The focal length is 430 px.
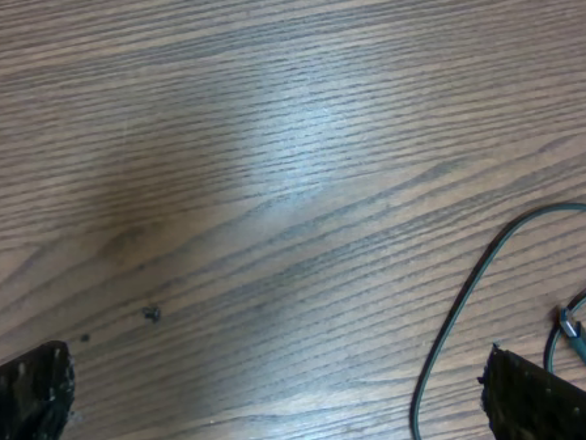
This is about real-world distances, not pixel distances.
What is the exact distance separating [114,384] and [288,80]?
199 mm

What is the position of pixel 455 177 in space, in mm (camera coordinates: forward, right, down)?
(252, 96, -25)

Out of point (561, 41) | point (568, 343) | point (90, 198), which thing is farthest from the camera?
point (568, 343)

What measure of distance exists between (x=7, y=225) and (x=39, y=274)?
1.23 inches

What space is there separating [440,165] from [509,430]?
7.27 inches

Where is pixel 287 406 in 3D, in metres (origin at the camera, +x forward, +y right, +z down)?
(0.257, -0.004, 0.113)

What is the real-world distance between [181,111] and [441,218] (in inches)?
6.36

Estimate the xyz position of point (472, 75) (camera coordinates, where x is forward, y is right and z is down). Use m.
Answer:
(0.246, 0.104, -0.084)

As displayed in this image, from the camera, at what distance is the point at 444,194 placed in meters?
0.253

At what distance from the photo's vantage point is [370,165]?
0.245m

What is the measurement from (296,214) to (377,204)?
4.8 centimetres

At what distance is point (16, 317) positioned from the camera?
9.12 inches

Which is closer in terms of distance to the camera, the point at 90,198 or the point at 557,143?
the point at 90,198

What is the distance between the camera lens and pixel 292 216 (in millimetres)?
244

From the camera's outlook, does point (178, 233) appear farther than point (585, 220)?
No

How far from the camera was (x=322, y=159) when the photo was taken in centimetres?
24.2

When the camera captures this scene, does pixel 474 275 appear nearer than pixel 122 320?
No

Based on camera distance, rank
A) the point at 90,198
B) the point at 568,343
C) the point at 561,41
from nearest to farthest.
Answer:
the point at 90,198 → the point at 561,41 → the point at 568,343

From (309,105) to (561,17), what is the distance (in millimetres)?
158

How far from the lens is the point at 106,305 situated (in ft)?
0.777

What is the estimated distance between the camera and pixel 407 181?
0.249m

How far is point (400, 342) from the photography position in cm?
26.1

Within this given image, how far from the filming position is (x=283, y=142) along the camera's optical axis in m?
0.238
